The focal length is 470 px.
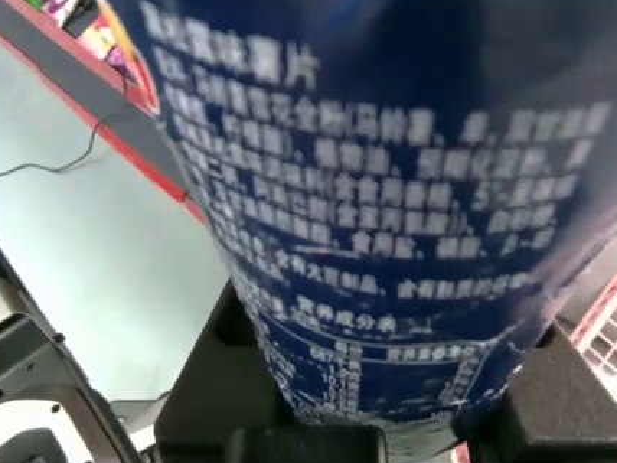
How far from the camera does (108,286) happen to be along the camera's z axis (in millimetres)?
1383

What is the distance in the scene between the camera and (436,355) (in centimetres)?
6.1

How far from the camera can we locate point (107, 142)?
5.155 ft

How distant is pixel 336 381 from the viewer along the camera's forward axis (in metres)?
0.069

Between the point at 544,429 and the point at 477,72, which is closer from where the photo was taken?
the point at 477,72

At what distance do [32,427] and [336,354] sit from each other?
0.446 meters

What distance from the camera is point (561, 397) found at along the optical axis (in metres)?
0.076

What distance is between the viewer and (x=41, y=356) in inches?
17.56

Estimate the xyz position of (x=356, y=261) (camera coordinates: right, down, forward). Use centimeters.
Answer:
(0.5, 0.3, 5.0)

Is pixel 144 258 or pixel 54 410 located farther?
pixel 144 258

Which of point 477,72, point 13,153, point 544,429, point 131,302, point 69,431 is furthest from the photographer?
point 13,153

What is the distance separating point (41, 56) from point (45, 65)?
0.051 metres

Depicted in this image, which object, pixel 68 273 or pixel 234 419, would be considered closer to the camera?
pixel 234 419

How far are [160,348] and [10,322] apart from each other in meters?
0.851

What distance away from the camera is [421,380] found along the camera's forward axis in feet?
0.216

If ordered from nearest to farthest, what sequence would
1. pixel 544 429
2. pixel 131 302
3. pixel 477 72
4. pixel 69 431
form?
pixel 477 72
pixel 544 429
pixel 69 431
pixel 131 302

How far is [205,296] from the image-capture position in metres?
1.305

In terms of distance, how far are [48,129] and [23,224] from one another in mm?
362

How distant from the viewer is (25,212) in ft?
5.102

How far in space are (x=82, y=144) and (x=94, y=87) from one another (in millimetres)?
195

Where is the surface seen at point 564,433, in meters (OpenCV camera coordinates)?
(0.039, 0.031, 0.071)

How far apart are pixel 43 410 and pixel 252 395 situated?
16.55 inches

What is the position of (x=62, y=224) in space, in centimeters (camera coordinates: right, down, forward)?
(-76.7, -2.3, 150.6)
